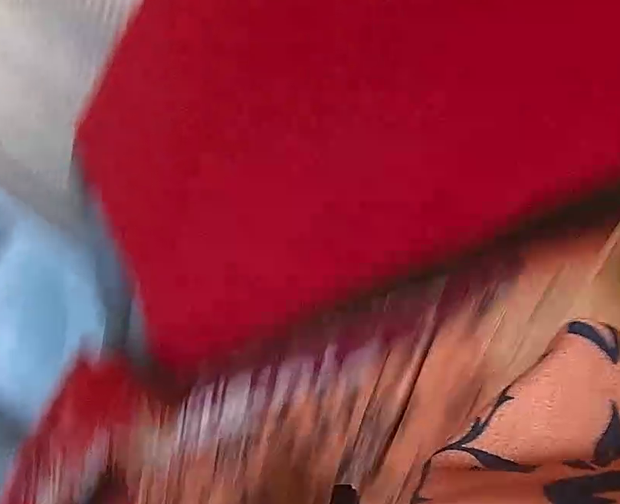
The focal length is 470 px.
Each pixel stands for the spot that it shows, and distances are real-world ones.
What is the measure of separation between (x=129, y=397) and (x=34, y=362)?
75.0cm

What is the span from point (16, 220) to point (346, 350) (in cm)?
114.8

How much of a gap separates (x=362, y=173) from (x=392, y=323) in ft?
0.34

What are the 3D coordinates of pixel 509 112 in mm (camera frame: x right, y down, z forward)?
(105, -82, 239)

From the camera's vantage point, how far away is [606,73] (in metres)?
0.19

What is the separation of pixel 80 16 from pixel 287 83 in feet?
2.28

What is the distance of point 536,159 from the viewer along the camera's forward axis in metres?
0.24

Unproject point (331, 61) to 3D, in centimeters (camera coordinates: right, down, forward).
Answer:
(1.0, -12.7, 29.7)

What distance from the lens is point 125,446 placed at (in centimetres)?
51.6

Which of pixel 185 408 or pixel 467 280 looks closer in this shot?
pixel 467 280

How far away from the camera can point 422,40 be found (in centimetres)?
25.2

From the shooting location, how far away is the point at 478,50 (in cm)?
23.4

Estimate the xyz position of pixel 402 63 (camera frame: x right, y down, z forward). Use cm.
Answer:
(5.1, -11.6, 26.6)

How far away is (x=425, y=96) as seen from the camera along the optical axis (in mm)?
267

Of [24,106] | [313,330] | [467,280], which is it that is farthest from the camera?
[24,106]

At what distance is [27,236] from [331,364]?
3.680ft

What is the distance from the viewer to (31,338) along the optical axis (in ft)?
3.58

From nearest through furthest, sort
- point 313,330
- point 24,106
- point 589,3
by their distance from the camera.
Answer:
point 589,3
point 313,330
point 24,106

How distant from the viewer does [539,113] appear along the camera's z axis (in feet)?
0.75

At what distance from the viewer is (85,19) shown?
75.8 cm

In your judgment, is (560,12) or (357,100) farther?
(357,100)

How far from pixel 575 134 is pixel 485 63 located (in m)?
0.06

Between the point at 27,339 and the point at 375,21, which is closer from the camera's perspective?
the point at 375,21
